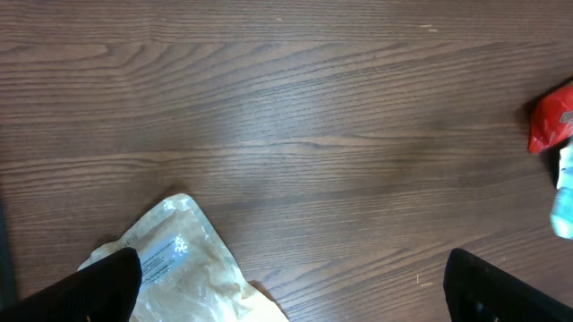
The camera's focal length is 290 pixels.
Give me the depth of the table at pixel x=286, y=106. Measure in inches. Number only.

14.5

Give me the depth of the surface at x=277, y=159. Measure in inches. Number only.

14.4

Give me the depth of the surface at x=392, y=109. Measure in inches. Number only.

15.6

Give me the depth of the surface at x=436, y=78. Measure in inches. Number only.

16.1

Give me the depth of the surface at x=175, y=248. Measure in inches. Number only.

12.6

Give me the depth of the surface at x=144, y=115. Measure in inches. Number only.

13.1

